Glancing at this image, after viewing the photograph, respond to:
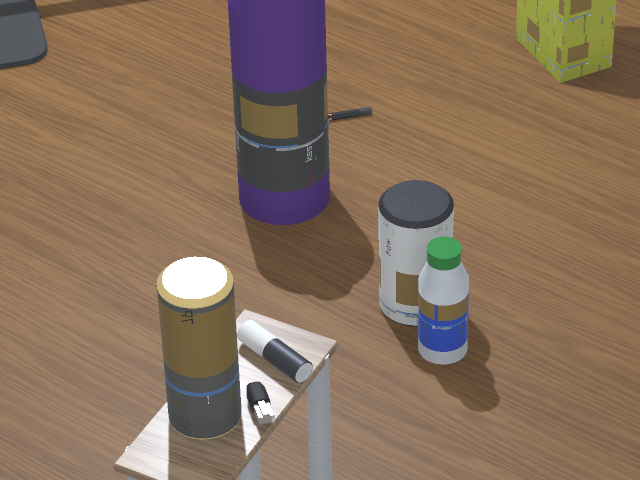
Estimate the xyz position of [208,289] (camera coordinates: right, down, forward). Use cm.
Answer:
(-7.6, 3.4, 156.1)

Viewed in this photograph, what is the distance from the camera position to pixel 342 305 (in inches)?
81.71

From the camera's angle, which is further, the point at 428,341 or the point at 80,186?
the point at 80,186

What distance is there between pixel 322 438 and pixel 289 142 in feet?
1.402

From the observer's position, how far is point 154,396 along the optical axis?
1.988 m

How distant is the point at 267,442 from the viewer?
194.1 centimetres

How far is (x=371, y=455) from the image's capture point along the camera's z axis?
1.927m

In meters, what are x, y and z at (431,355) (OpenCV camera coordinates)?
(0.098, 0.102, 2.009)

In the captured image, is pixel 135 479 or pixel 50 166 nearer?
pixel 135 479

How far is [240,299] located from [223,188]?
0.543ft

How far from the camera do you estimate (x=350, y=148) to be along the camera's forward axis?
2256 mm

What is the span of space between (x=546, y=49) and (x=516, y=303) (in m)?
0.370

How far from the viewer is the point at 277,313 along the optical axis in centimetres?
206.9

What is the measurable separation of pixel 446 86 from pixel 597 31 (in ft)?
0.534

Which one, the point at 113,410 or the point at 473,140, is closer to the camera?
the point at 113,410

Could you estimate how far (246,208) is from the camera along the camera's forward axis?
217.8cm

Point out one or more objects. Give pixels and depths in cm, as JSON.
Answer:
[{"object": "battery", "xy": [274, 351], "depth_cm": 168.6}]

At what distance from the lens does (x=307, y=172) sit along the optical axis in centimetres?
213.5
